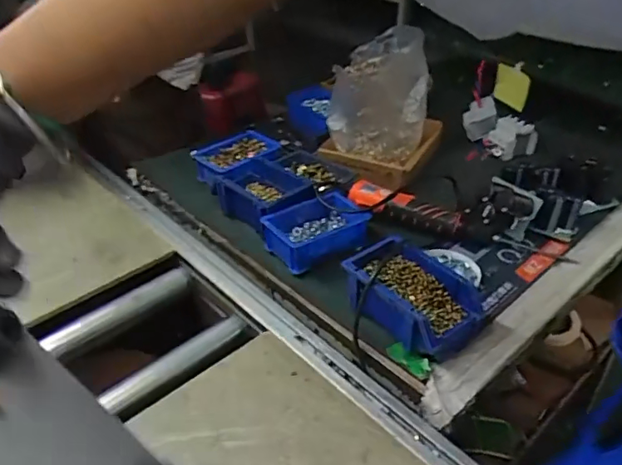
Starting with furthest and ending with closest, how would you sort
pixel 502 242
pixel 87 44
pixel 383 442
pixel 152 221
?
1. pixel 152 221
2. pixel 502 242
3. pixel 383 442
4. pixel 87 44

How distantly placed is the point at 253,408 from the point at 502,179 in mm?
531

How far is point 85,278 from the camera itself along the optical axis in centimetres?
83.7

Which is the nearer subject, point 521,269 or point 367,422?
point 367,422

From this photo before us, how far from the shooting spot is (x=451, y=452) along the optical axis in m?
0.576

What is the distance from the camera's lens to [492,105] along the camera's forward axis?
3.536ft

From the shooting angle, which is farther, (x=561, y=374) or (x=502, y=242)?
(x=561, y=374)

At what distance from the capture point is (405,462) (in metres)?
0.558

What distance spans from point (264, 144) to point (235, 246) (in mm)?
281

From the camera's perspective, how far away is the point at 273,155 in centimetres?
99.3

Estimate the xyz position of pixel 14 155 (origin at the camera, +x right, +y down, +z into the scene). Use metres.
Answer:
(-0.130, -0.034, 0.232)

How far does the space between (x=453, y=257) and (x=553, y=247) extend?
0.160 meters

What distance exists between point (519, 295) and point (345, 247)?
0.860 ft

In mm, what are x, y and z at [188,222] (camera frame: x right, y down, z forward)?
(-212, -17, 916)

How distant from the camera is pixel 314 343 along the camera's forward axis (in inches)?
27.64

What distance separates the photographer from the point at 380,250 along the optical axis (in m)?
0.700

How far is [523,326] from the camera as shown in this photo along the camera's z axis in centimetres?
67.2

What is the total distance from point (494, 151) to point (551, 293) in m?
0.393

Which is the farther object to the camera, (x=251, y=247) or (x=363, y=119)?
(x=363, y=119)

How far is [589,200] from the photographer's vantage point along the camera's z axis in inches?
35.25

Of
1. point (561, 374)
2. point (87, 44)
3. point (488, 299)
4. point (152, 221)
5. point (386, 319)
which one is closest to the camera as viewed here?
point (87, 44)

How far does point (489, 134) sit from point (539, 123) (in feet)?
1.075

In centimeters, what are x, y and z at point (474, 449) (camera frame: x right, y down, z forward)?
(29.5, 39.3, 95.7)
